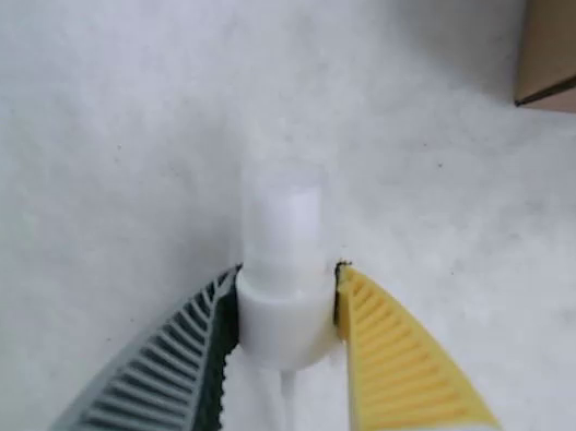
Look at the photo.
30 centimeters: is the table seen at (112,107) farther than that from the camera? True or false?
False
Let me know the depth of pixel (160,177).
15.6 centimeters
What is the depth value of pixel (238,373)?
15.3 centimeters
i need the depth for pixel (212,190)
15.3 centimeters
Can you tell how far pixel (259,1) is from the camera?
15.3 centimeters
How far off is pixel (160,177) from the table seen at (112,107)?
2.8 centimeters
